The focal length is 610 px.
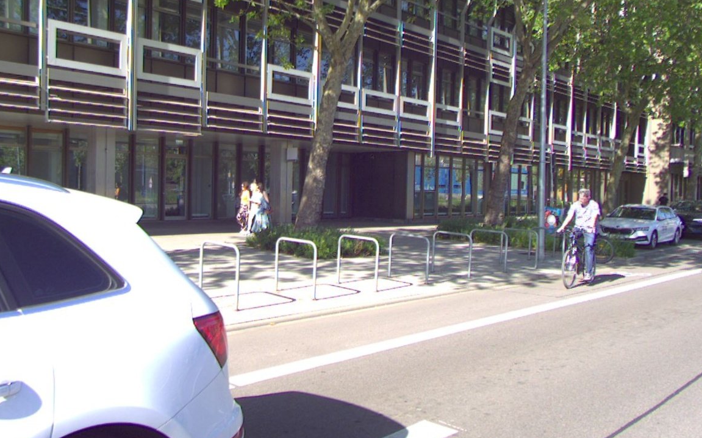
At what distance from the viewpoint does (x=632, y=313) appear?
8.96m

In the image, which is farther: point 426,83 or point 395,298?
point 426,83

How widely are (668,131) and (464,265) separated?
41958 mm

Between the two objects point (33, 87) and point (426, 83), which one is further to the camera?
point (426, 83)

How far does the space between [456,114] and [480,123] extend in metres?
2.35

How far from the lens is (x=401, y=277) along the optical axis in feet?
38.6

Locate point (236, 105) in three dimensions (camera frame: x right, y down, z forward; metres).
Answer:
(-3.87, -3.70, 20.05)

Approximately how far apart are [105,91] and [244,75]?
5.97m

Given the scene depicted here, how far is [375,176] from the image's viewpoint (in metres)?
29.1

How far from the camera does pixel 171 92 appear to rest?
55.6 ft

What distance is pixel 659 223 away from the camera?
22.4 m

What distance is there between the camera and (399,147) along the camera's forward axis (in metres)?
28.3

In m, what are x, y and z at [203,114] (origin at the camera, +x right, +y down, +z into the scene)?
(-4.45, -3.03, 17.78)

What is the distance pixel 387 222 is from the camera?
87.7 feet

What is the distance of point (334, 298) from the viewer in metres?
9.11

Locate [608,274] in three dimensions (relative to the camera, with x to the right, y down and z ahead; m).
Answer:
(5.36, 1.11, 13.93)

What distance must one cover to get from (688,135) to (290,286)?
51.0 meters

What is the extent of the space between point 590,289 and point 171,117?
456 inches

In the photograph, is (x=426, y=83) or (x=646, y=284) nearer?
(x=646, y=284)

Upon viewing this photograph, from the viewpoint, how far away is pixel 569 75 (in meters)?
38.0

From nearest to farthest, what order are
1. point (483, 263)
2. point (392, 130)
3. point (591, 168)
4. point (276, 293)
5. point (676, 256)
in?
point (276, 293) → point (483, 263) → point (676, 256) → point (392, 130) → point (591, 168)

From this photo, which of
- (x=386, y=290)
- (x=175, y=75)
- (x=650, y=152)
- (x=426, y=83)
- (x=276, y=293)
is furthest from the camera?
(x=650, y=152)

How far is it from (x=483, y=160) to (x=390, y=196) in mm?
7783
